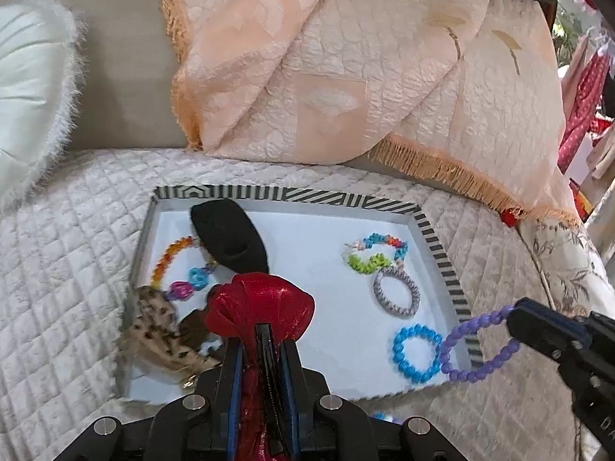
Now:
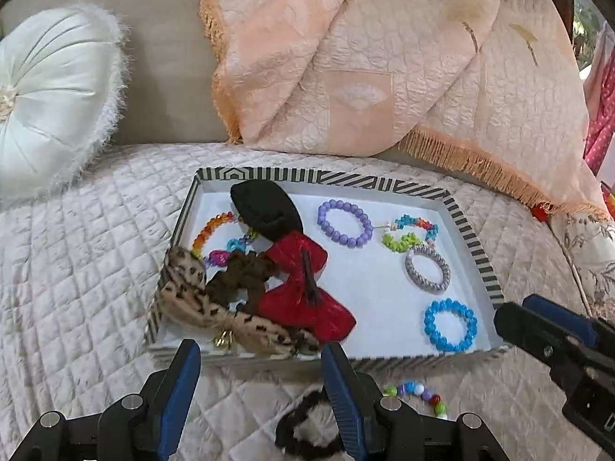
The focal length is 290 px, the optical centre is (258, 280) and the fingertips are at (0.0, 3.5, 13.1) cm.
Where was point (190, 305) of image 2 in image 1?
[158, 345]
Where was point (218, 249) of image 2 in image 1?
[179, 281]
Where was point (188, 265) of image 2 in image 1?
[158, 305]
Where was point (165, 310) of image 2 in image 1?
[132, 349]
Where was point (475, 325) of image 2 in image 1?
[444, 349]
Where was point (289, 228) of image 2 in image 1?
[254, 261]
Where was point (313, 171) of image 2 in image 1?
[278, 187]
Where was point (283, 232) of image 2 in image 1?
[247, 264]
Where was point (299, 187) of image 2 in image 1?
[263, 205]
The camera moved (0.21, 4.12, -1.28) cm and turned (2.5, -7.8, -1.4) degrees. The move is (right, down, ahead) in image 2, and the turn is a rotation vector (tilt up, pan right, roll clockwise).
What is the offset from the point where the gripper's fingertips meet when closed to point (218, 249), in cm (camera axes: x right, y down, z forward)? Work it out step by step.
Match in image 1: (179, 281)
Lens distortion: small
Without the rotation = (179, 281) rotated by (-2.5, 7.8, 1.4) degrees = (220, 292)
Shift in y = 292 - 249 = 43 px
Pixels from centre = 292 - 280 = 12 px
Depth = (focal length * move down - pixels from centre * move ahead) / shift = (290 * 4.12 - 12 * (-1.28)) / 43 = (1194.8 - (-15.36)) / 43 = 1210.16 / 43 = 28.1 cm
Right of the camera = (x - centre x) * depth / focal length = (218 - 258) * 28.1 / 290 = -3.9 cm
Down from the camera = (y - centre y) * depth / focal length = (249 - 280) * 28.1 / 290 = -3.0 cm
Offset = (right, down, depth) - fingertips = (-3.9, -3.0, 28.1) - (0.0, 3.5, 13.1) = (-3.9, -6.5, 15.0) cm
Between the fingers? no
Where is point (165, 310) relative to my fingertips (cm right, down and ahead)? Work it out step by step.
Match in image 1: (132, 349)
Lens distortion: too large to triangulate
Depth: about 22.2 cm
Right of the camera: about -7.4 cm
Down from the camera: about 2.4 cm
Offset = (right, down, depth) - fingertips = (-7.4, 2.4, 22.2) - (0.0, 3.5, 13.1) = (-7.4, -1.1, 9.1) cm
Between the fingers? no
